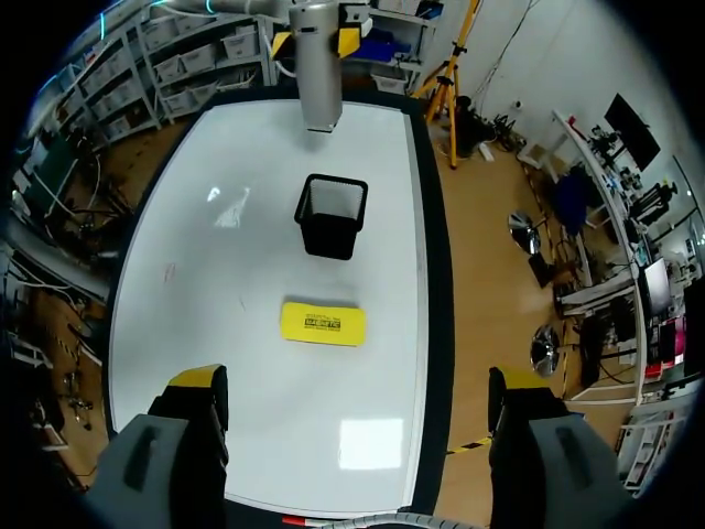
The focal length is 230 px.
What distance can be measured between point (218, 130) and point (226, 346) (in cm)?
50.7

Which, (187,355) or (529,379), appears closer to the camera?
(529,379)

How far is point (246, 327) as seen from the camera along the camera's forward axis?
29.9 cm

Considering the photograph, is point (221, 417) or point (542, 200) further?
point (542, 200)

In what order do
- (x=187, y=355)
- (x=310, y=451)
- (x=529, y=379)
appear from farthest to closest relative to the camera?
(x=187, y=355)
(x=310, y=451)
(x=529, y=379)

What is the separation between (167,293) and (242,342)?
16.9 cm

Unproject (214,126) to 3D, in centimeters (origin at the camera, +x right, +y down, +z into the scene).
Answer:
(-37.5, -37.4, 43.3)

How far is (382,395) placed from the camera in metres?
0.290

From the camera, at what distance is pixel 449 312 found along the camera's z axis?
34.7 centimetres

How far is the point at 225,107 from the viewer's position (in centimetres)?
46.6

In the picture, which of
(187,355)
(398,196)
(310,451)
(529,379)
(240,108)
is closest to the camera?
(529,379)

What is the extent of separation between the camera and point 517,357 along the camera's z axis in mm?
1124

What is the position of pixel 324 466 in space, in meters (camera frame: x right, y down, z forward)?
(-0.048, 0.282, 0.241)

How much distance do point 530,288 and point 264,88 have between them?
1.820 m

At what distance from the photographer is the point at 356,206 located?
322 millimetres

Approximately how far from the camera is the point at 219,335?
289 millimetres

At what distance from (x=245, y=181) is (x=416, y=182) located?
0.331m

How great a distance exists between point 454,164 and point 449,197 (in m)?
0.322

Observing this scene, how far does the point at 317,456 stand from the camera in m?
0.247

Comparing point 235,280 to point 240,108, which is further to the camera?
point 240,108

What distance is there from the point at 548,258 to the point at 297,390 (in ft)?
6.562

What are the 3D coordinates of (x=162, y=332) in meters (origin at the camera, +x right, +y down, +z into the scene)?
(-0.323, 0.103, 0.272)

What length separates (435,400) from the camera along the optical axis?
298mm
